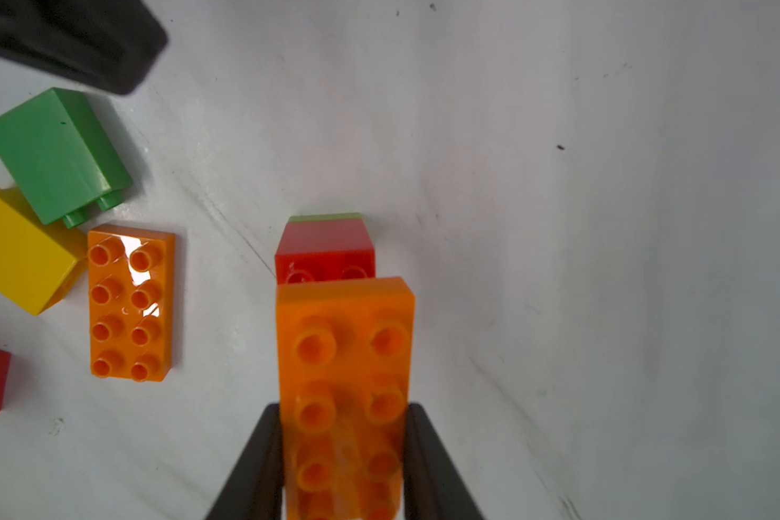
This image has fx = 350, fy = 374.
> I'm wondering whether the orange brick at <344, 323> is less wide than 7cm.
Yes.
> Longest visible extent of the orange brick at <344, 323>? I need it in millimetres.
55mm.
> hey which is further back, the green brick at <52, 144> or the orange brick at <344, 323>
The green brick.
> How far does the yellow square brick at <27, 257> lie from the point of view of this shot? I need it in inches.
5in.
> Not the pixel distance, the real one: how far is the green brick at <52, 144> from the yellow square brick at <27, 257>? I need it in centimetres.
4cm.
